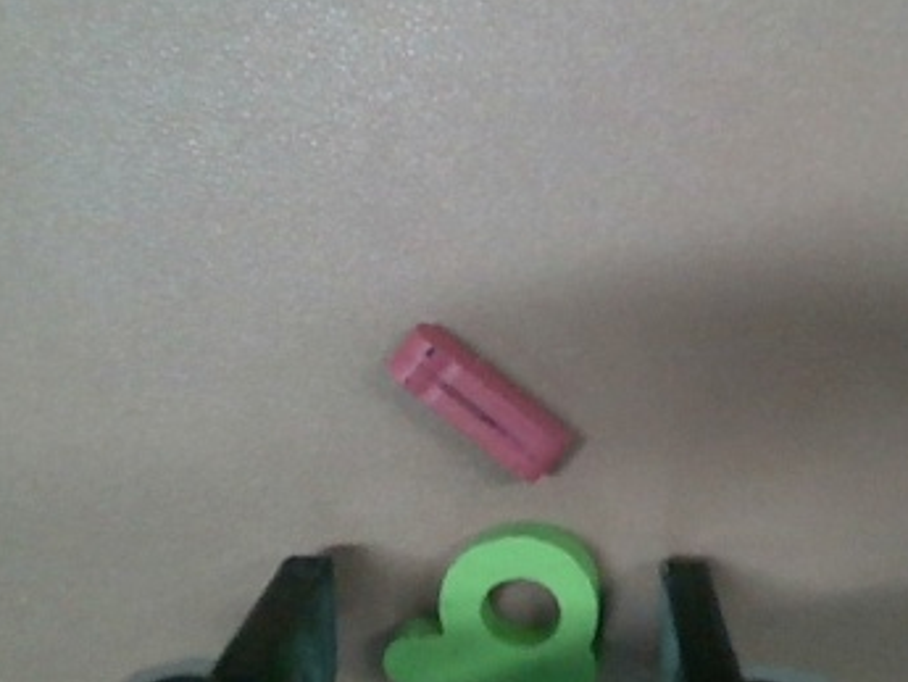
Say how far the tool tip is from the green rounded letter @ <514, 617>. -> 0.7 cm
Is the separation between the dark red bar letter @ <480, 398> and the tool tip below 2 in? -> Yep
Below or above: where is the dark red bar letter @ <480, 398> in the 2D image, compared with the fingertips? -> Above
